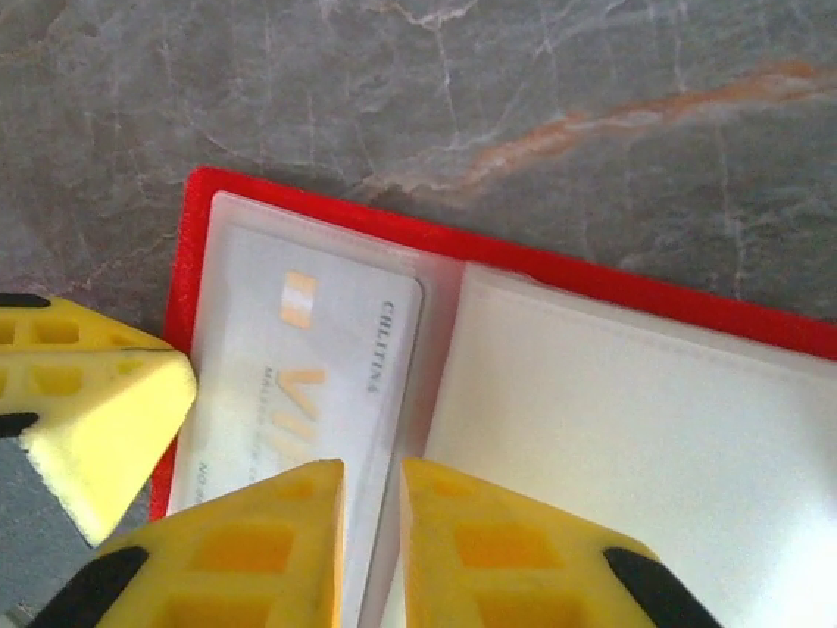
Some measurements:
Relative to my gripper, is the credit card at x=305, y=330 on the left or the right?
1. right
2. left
2
